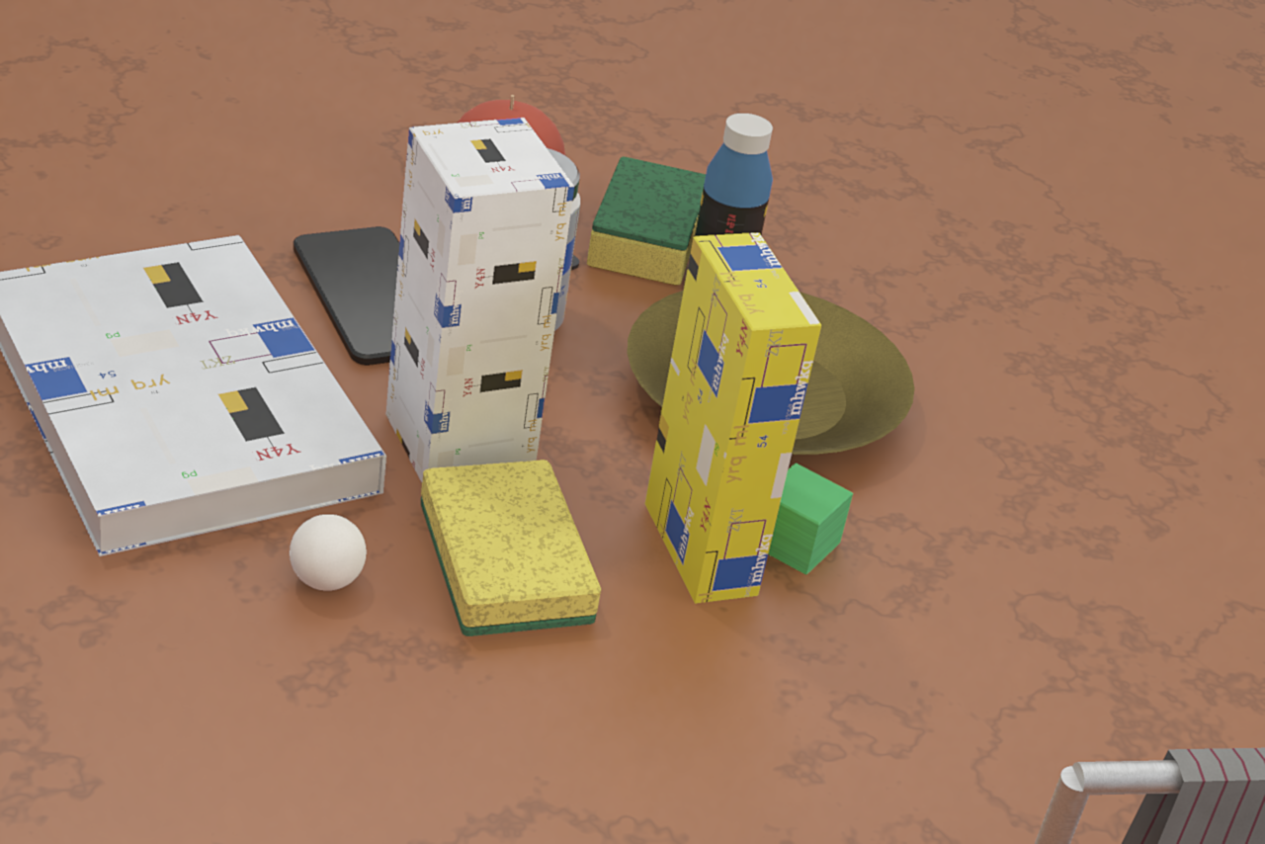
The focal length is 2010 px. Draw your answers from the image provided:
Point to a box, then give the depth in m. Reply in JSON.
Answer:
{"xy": [729, 414], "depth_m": 1.025}

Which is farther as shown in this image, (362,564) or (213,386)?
(213,386)

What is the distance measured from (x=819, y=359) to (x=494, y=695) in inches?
14.96

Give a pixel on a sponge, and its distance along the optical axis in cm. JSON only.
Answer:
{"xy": [646, 221], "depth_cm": 134.6}

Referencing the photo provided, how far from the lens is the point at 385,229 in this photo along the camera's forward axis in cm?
134.2

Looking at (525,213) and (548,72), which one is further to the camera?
(548,72)

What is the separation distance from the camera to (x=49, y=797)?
92.7 cm

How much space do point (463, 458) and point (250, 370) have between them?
0.451 ft

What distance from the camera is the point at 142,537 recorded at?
1.070 meters

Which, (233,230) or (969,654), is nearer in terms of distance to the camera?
(969,654)

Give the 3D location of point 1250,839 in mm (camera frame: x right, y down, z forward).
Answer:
(248, 167, 805)

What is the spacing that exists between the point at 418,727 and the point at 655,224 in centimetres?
46.7

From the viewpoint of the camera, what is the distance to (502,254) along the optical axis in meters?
1.061

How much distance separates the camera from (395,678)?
1.019m

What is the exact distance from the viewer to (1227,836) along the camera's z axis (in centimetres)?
80.3

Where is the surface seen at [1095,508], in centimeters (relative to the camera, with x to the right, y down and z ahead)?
(28.0, 5.2, 121.6)

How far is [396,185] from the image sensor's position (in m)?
1.405

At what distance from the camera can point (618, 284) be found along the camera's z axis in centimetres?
134.3

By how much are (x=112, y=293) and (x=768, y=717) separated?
18.82 inches
